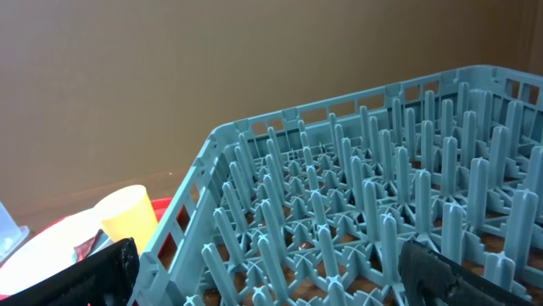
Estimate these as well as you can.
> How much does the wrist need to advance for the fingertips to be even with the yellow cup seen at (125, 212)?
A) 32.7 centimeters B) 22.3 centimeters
B)
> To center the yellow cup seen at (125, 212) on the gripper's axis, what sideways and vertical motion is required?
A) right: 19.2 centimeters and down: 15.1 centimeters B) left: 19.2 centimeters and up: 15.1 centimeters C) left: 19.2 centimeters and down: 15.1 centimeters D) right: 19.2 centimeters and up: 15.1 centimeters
C)
